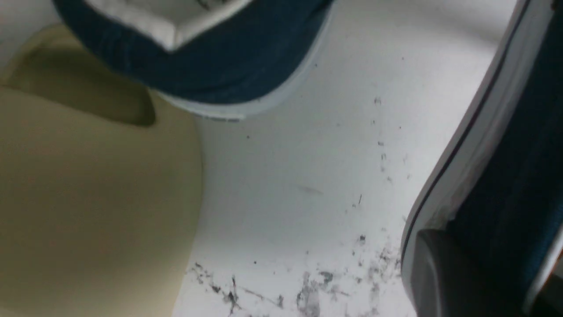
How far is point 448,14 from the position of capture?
0.219 meters

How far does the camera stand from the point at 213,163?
230 mm

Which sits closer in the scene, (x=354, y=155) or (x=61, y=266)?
(x=61, y=266)

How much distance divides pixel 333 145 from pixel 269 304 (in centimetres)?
10.0

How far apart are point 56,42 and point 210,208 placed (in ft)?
0.386

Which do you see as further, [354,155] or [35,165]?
[354,155]

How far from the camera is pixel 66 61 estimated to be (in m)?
0.207

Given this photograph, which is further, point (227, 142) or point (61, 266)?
point (227, 142)

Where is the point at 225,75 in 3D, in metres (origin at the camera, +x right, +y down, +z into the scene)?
(-0.012, -0.019, 0.086)

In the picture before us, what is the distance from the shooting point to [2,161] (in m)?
0.169

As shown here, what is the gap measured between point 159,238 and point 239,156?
0.064 m

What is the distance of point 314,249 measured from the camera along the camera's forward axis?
0.232 metres

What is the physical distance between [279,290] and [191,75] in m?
0.178

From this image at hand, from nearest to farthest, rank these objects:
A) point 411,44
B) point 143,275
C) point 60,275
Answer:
point 60,275 < point 143,275 < point 411,44

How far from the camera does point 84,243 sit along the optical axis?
0.556ft

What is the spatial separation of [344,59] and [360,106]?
0.028 m

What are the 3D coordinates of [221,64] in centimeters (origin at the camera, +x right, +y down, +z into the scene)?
(-1.2, -2.0, 8.3)

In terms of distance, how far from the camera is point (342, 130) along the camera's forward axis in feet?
0.741

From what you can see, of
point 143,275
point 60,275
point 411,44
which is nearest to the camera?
point 60,275

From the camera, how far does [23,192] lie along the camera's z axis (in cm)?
16.6

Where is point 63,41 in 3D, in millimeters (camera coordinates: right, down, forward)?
(-111, -62, 205)

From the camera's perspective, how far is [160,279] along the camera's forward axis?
201mm

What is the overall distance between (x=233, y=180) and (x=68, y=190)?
8.6cm
